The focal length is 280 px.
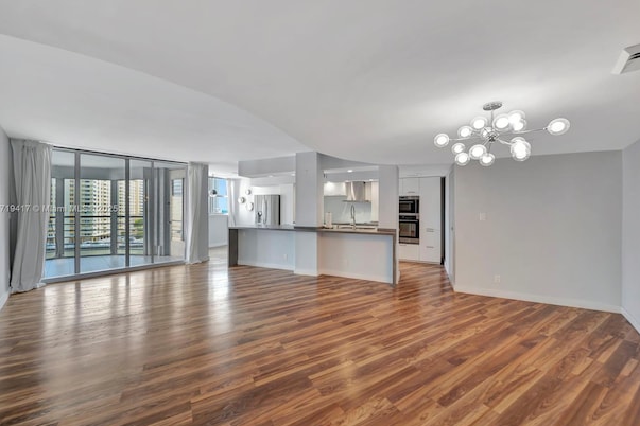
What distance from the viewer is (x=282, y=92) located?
209 cm

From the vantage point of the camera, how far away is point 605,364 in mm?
2590

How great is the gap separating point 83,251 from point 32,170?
1803mm

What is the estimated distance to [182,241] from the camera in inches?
291

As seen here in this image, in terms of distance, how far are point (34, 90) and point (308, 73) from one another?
9.39ft

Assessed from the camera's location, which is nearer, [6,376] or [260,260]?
[6,376]

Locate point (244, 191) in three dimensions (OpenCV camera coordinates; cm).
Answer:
(-262, -76, 975)

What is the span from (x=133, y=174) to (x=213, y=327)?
4.89m

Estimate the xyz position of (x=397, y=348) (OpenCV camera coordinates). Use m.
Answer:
(0.79, 1.37, 2.85)

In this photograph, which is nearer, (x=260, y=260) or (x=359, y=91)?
(x=359, y=91)

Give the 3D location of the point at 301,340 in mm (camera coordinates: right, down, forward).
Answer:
(-190, 1365, 3006)

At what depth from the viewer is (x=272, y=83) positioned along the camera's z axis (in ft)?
6.28

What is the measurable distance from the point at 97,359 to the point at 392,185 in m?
4.99

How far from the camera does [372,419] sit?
1.89 meters

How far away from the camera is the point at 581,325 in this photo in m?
3.46

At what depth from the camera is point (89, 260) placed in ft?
19.5

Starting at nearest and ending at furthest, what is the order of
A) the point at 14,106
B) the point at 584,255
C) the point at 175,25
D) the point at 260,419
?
the point at 175,25 → the point at 260,419 → the point at 14,106 → the point at 584,255

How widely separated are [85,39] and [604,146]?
5.41 m

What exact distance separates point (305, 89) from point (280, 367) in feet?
7.66

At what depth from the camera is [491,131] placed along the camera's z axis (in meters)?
2.37

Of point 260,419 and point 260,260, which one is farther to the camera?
point 260,260

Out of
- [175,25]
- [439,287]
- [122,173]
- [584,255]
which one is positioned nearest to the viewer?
[175,25]

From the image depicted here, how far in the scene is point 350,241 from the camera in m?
5.81
